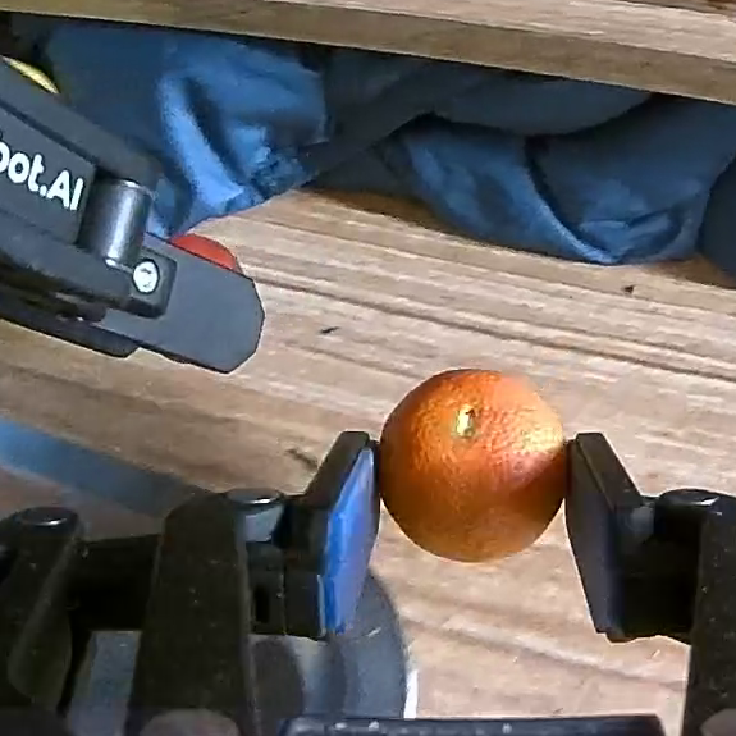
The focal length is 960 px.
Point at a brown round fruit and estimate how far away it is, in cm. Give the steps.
Position in the image: (471, 457)
Edge pixels: (472, 370), (472, 562)
Size in pixels = 562 − 370 = 192 px
True size ≈ 2.9 cm
Distance from the camera = focal length × true size ÷ size in pixels = 960 × 2.9 ÷ 192 = 14.5 cm
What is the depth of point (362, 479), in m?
0.12
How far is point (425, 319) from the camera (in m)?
0.23
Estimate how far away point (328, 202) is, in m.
0.25
